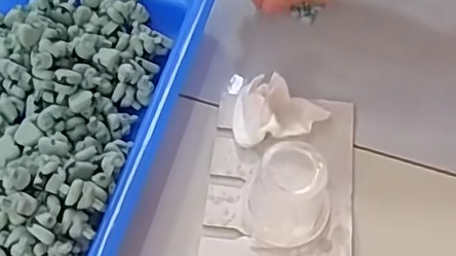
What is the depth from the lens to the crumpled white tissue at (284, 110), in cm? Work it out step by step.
Opposite edges: (232, 114), (330, 113)
Actual size across the view ~ 4.5 cm
Size in the image = sqrt((330 - 232)**2 + (114 - 113)**2) = 98 px
Focal length ~ 590 px
Distance = focal length * actual size / size in the image = 590 * 4.5 / 98 = 27.1 cm
